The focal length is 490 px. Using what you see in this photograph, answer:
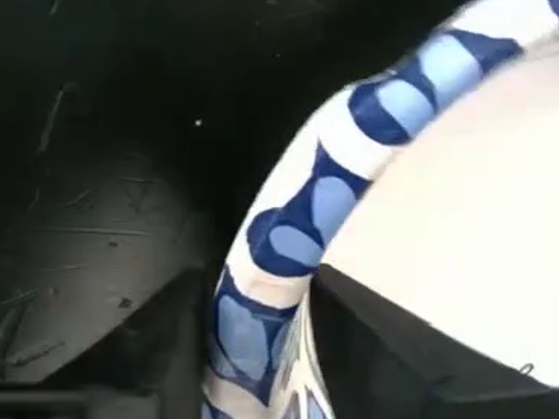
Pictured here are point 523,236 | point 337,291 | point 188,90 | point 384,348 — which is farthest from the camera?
point 523,236

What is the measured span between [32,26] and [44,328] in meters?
0.079

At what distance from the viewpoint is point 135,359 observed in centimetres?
6.2

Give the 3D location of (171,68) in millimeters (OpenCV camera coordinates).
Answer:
(-25, -32, 110)

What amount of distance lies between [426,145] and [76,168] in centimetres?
8.2

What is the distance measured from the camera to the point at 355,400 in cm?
7.9

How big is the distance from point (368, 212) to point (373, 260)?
0.52 inches

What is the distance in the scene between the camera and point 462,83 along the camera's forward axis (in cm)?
7.8

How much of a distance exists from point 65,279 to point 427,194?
0.306 ft

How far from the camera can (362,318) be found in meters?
0.080

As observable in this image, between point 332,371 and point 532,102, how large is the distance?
79mm

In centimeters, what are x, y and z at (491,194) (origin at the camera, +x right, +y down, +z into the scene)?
(5.1, -0.4, 12.6)

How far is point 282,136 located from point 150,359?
0.073 meters

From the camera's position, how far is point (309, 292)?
3.88 inches

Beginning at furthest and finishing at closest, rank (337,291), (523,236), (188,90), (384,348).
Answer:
(523,236) > (188,90) > (337,291) > (384,348)

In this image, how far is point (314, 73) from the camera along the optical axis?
0.119 meters

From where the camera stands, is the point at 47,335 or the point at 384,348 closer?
the point at 384,348

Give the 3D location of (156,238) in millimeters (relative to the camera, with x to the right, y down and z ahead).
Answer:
(-32, 7, 126)

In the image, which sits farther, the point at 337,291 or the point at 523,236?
the point at 523,236

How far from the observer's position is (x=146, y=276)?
129mm

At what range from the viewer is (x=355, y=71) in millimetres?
122

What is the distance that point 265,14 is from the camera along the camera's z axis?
112 mm

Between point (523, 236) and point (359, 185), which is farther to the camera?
point (523, 236)
